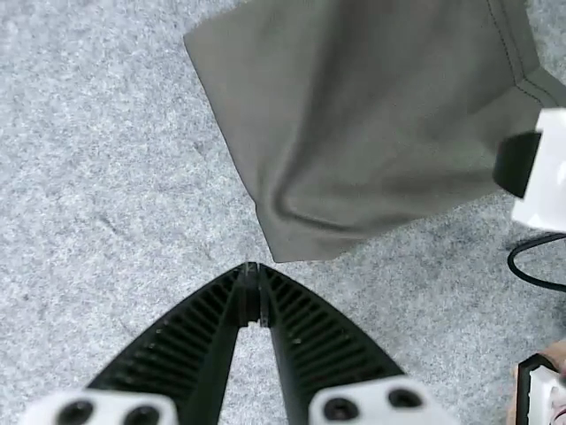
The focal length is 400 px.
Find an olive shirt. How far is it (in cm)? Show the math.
Position in the image: (371, 115)
Edge pixels: (231, 154), (530, 31)
Apparent span = √((530 - 231)² + (154 - 31)²) = 323 px
Actual span ≈ 18.4 cm
Depth = focal length · actual span / apparent span = 400 · 18.4 / 323 = 22.8 cm
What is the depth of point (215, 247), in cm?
25.7
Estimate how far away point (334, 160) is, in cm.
24.4
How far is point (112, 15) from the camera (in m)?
0.236
